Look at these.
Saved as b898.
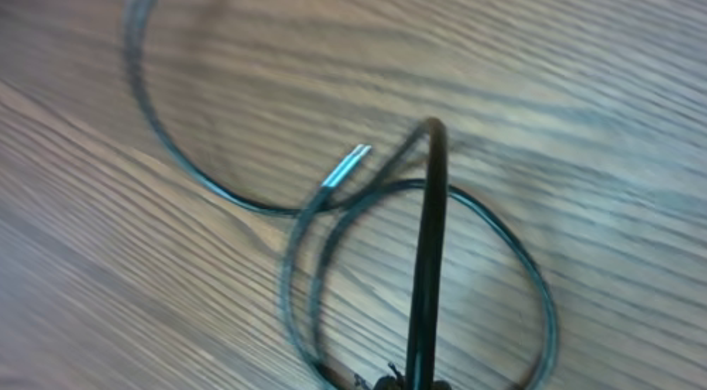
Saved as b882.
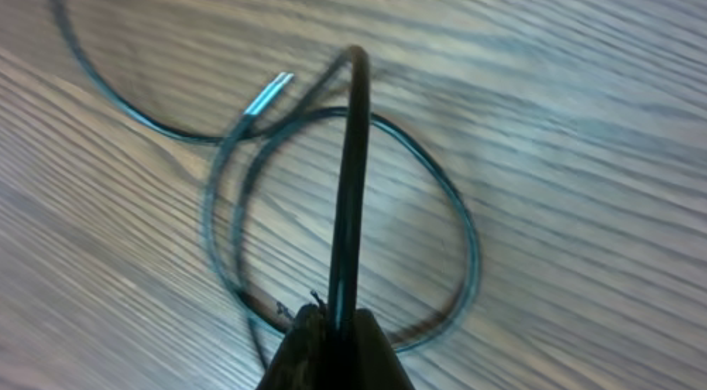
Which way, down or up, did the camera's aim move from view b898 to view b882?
down

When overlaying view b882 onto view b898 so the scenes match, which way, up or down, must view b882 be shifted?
down

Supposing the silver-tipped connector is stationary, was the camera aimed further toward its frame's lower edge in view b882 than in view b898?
yes

